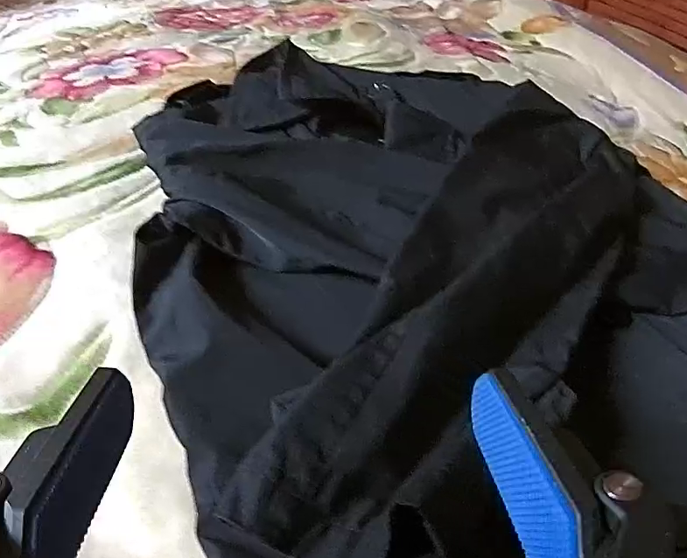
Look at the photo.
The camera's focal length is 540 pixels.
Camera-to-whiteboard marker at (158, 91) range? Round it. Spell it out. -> no whiteboard marker in view
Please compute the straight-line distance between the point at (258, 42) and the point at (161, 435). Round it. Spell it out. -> sixty-two centimetres
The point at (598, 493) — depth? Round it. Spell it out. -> eight centimetres
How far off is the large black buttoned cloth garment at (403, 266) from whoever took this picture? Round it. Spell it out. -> twenty-eight centimetres
